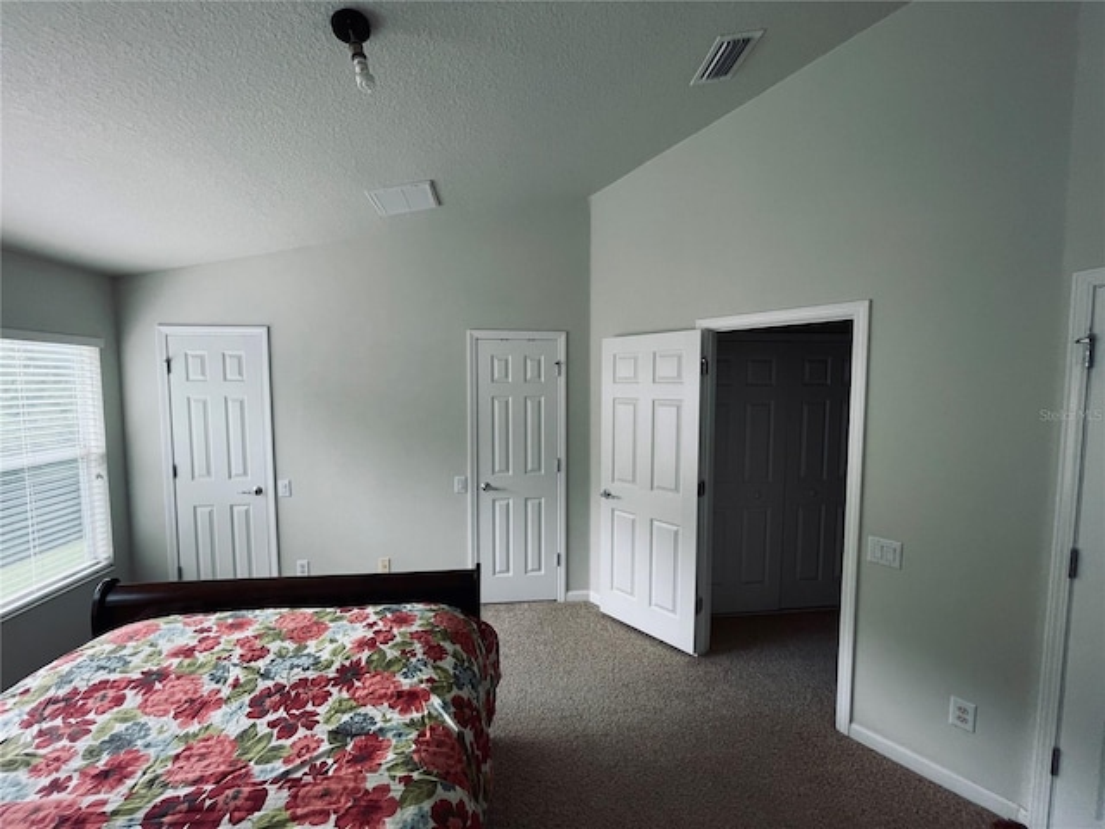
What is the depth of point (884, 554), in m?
2.227
